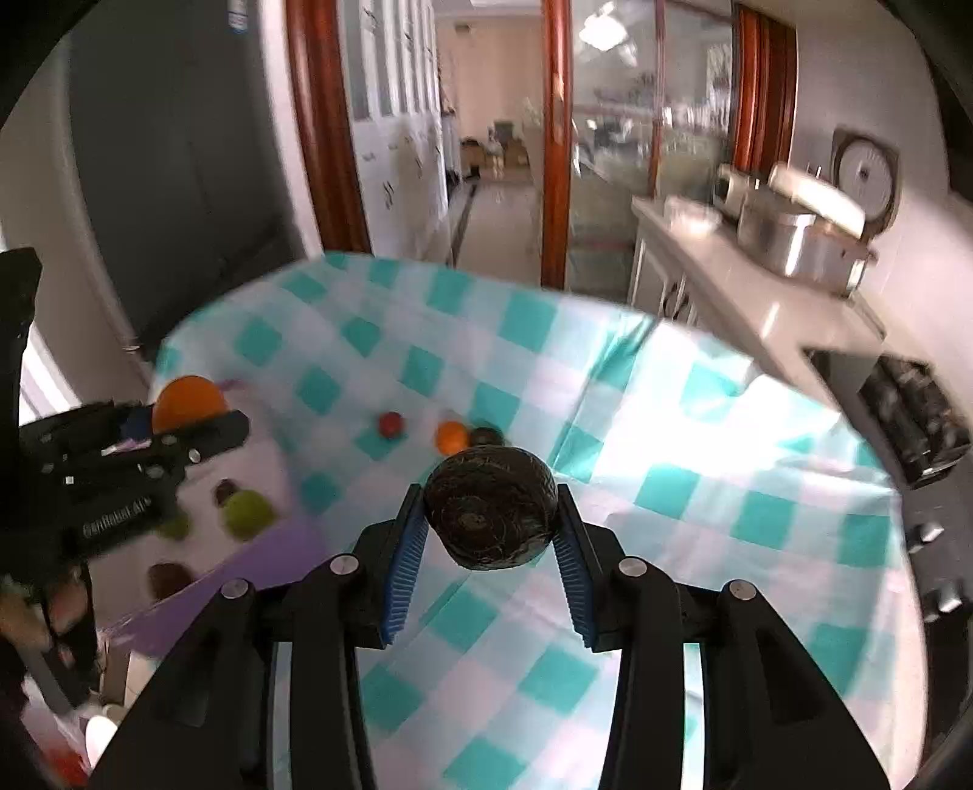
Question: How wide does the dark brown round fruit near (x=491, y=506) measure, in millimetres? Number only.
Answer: 40

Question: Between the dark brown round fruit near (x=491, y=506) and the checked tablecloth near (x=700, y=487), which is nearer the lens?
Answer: dark brown round fruit

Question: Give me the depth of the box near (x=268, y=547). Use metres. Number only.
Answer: 0.256

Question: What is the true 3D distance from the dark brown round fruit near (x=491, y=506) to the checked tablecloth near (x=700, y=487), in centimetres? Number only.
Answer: 31.7

